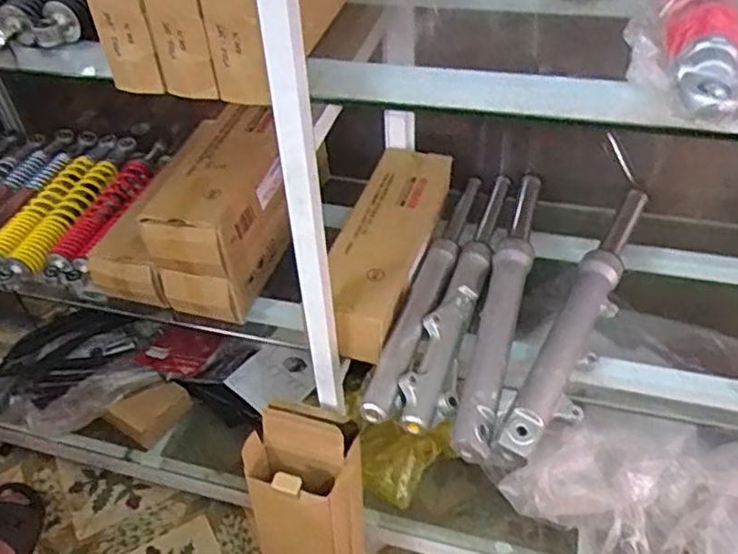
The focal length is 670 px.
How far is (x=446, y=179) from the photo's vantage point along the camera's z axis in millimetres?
966

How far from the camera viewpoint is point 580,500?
86.8 centimetres

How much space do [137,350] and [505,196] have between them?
0.716m

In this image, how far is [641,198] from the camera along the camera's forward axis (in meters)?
0.949

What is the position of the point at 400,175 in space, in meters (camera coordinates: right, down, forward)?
(0.045, -0.143, 0.955)

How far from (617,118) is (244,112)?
55.6 cm

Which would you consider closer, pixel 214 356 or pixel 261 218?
pixel 261 218

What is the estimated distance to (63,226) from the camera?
1.019 meters

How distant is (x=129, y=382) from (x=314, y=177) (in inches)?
28.25

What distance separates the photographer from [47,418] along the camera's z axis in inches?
47.32

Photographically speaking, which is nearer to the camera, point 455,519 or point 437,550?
point 437,550

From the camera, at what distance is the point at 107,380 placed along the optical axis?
1183 millimetres

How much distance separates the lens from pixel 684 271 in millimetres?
928

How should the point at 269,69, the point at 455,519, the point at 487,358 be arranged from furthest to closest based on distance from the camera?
the point at 455,519, the point at 487,358, the point at 269,69

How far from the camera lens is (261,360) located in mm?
1238

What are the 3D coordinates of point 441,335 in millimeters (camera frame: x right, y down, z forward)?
(87, 69, 804)

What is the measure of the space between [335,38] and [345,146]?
407mm

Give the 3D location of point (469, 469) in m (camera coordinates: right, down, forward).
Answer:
(0.179, 0.345, 1.209)

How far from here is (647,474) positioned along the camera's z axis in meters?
0.798

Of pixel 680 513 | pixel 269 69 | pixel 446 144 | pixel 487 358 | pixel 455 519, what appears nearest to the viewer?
pixel 269 69

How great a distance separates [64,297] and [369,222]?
46.1 centimetres

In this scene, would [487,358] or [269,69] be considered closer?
[269,69]

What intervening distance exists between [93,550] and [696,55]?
1167mm
